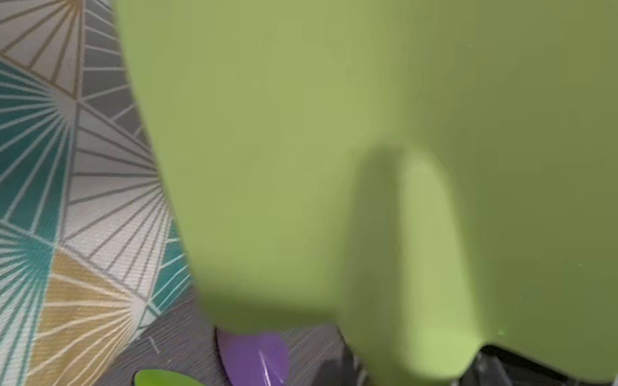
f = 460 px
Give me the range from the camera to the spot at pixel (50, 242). Estimated at 10.8 in.
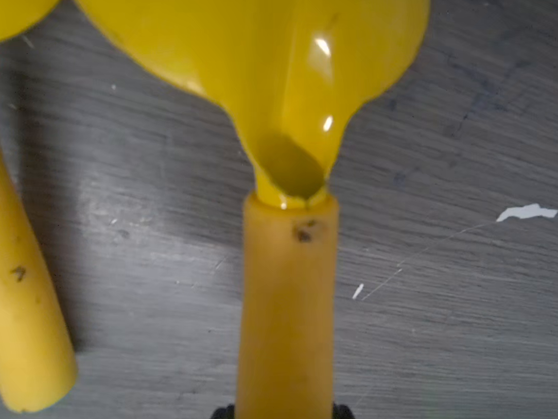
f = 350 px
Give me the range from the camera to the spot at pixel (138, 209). Estimated at 5.2 in.
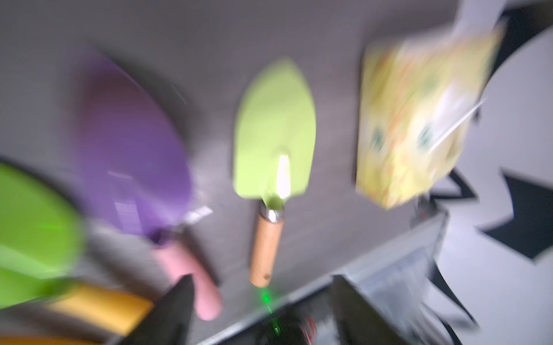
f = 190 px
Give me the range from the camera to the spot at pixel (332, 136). Estimated at 7.1 in.
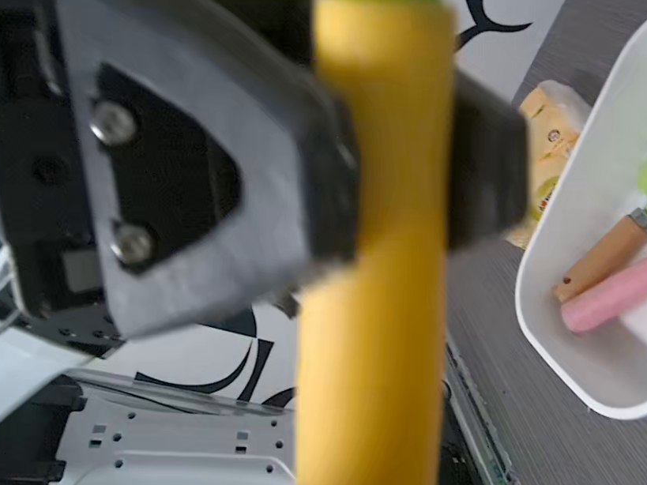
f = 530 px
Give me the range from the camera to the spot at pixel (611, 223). Estimated at 15.1 in.
